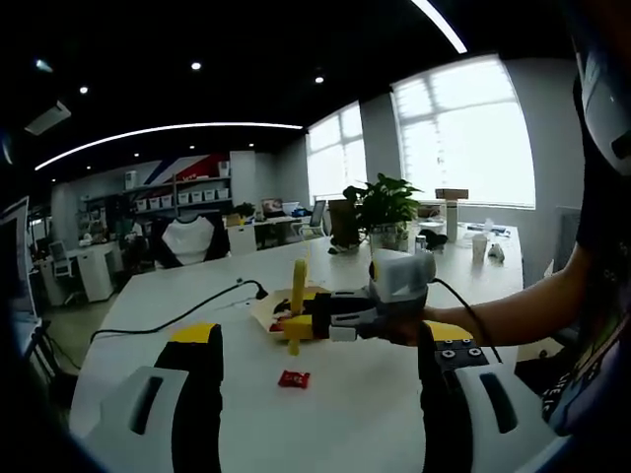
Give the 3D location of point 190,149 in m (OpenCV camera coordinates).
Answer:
(-3.235, -2.114, 4.090)

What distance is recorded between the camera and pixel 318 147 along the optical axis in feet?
12.52

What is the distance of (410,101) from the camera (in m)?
2.08

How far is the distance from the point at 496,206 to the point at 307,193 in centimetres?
352.0

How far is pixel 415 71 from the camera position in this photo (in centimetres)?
175.0

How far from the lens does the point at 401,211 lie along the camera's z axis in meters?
0.92

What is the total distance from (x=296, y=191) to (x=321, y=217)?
84.81 inches

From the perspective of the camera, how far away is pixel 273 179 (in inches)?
204.51

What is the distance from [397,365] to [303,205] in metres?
4.36

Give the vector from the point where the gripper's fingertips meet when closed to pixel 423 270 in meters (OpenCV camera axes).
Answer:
(0.113, -0.012, 0.077)

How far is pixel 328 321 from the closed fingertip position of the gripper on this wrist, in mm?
117

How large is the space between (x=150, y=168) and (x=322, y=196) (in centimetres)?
429.0

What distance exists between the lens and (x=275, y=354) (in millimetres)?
314

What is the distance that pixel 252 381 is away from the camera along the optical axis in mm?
243

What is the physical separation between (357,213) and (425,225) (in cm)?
41.4

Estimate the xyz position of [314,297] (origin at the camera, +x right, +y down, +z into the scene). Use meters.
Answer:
(-0.010, 0.090, 0.288)

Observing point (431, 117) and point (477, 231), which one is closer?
point (477, 231)

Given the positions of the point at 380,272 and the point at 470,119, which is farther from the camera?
the point at 470,119

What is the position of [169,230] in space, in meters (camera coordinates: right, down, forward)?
(-0.831, -0.023, 0.912)

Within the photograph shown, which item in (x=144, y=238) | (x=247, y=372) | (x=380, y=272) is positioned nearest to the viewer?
(x=380, y=272)

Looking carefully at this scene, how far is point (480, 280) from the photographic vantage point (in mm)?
481

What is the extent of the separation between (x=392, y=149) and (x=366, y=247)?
2.00m

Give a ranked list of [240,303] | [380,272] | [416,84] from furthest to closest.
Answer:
1. [416,84]
2. [240,303]
3. [380,272]

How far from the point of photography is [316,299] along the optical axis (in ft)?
0.92

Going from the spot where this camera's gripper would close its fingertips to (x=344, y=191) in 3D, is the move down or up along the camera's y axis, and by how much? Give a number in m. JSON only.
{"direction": "up", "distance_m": 0.261}

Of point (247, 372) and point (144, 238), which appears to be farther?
point (144, 238)

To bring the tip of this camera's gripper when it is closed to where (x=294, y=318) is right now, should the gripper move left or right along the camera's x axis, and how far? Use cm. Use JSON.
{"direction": "left", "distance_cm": 3.0}
